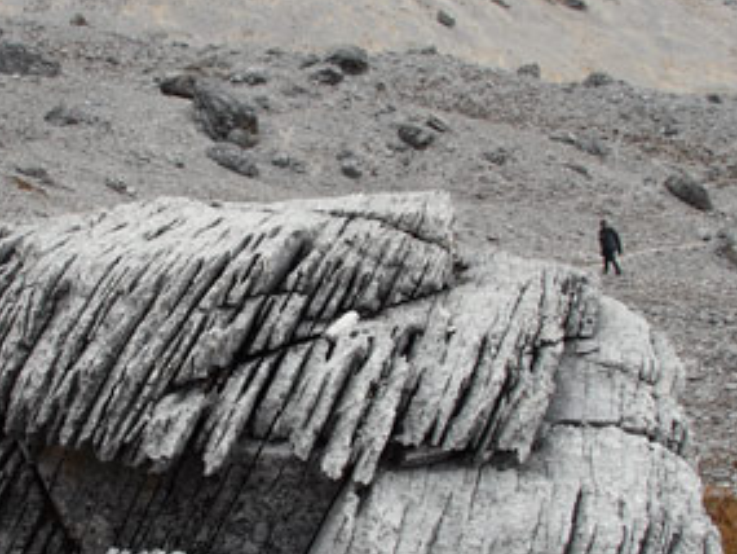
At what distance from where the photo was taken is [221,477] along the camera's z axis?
12.5 metres

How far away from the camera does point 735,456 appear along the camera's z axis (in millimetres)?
27099

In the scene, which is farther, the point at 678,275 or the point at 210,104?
the point at 210,104

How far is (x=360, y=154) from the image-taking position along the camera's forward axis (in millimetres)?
55359

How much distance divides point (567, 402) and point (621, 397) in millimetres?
814

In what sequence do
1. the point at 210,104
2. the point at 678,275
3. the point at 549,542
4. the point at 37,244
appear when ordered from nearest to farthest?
the point at 549,542 < the point at 37,244 < the point at 678,275 < the point at 210,104

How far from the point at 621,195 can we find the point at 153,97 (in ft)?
86.5

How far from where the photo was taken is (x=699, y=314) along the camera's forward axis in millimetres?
38216

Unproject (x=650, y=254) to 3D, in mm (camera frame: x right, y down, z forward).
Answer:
(12779, -918, 48384)

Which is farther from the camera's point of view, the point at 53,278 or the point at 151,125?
the point at 151,125

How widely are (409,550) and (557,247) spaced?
37337 millimetres

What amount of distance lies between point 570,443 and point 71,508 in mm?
6743

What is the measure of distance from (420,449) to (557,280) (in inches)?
187

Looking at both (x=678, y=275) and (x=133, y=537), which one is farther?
(x=678, y=275)

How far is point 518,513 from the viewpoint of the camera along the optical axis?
12279 mm

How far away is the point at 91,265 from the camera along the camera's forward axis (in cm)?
1336

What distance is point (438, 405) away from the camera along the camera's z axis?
507 inches

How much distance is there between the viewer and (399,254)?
14776mm

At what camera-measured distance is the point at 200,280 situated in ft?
42.6

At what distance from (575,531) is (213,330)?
510 centimetres

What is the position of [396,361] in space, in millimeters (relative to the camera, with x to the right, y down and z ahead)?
(338, 1111, 13114)

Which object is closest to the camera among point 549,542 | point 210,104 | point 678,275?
point 549,542

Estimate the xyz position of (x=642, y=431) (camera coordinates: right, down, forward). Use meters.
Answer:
(3.73, 2.15, 14.29)
